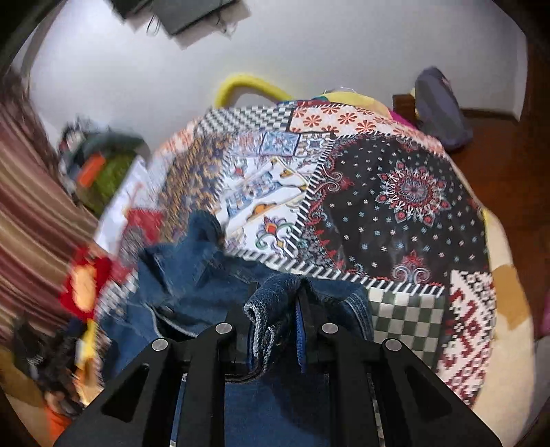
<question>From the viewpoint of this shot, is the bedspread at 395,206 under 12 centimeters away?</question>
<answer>no</answer>
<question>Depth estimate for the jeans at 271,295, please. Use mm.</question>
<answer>97 millimeters</answer>
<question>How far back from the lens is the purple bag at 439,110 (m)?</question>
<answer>0.720 meters</answer>
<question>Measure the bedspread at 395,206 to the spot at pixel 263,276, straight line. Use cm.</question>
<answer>17.9 centimeters</answer>
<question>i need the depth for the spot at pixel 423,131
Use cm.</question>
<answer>85.3 centimeters</answer>
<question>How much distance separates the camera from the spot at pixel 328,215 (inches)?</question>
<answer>9.8 inches</answer>
